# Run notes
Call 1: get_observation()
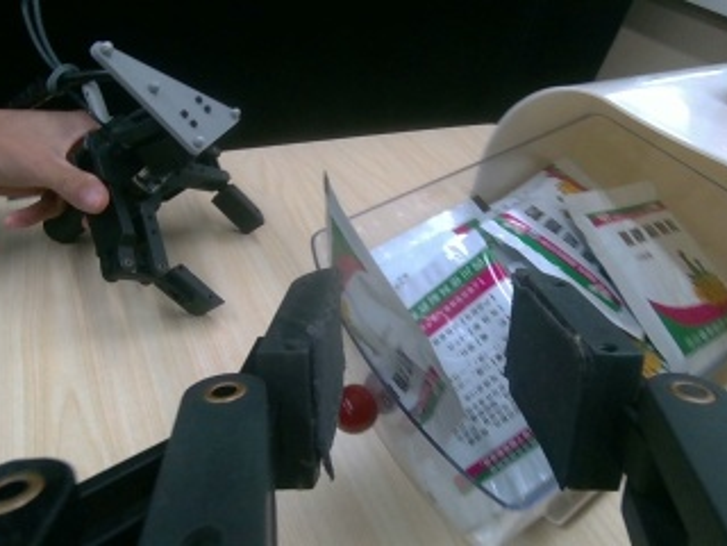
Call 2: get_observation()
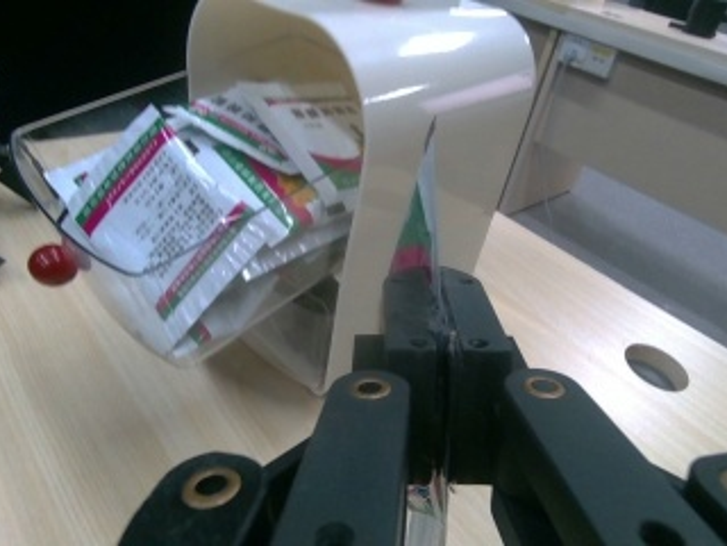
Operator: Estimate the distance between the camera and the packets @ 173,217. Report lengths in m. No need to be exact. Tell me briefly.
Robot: Somewhere near 0.20 m.
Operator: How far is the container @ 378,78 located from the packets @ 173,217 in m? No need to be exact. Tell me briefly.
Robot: Somewhere around 0.10 m.
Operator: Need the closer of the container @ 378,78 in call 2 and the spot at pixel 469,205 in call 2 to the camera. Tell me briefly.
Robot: The container @ 378,78 in call 2, by the look of it.
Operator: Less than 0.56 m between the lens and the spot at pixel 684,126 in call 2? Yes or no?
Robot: no
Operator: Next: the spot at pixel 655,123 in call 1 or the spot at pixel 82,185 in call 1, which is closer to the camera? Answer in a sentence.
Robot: The spot at pixel 655,123 in call 1 sits closer.
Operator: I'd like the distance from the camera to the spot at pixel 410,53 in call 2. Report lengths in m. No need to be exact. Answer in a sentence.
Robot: It's 0.21 m away.
